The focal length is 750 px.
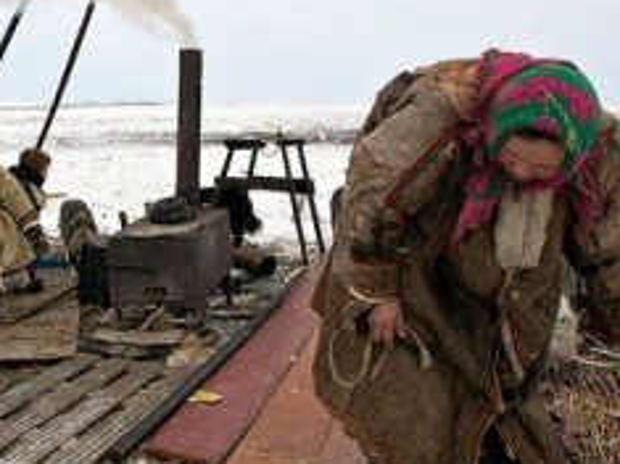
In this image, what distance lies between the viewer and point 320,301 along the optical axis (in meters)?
3.50

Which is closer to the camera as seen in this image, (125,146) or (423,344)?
(423,344)

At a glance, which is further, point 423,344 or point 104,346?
point 104,346

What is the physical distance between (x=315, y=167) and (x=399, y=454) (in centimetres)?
1597

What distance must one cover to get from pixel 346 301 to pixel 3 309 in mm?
3988

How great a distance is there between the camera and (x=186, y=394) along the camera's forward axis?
179 inches

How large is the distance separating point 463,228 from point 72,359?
10.3 feet

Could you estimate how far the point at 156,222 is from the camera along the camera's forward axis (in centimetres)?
584

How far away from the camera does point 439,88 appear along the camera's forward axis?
3.11m

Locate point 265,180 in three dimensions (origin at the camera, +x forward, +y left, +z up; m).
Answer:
(7.36, 0.46, 0.50)

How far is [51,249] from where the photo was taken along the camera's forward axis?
8608 mm

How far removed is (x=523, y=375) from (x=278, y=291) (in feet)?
12.2

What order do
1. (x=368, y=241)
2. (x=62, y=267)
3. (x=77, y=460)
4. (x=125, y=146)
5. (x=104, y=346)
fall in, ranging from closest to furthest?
(x=368, y=241), (x=77, y=460), (x=104, y=346), (x=62, y=267), (x=125, y=146)

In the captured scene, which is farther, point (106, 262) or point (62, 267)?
point (62, 267)

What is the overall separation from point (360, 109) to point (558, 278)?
63982mm

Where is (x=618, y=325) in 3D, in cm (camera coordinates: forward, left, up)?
(329, -110, -32)

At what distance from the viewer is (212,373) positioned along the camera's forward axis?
4.93m

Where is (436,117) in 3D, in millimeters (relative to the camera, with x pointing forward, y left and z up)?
(3024, -457, 450)

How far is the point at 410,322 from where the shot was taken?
334cm

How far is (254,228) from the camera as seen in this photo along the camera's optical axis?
8325 mm

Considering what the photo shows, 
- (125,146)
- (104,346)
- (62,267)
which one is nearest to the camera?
(104,346)

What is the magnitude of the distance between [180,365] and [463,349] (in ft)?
7.89

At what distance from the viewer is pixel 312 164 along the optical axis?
784 inches
